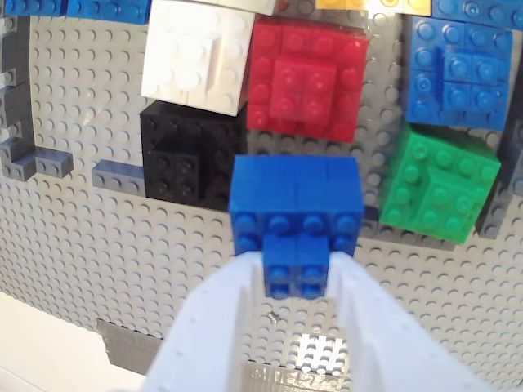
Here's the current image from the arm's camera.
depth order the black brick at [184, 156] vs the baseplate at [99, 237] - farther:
the baseplate
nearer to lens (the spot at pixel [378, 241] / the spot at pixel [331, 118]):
the spot at pixel [331, 118]
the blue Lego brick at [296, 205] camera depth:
11.4 centimeters
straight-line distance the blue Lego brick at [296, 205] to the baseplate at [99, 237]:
12.6 centimeters
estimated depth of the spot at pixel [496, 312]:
18.1 centimeters
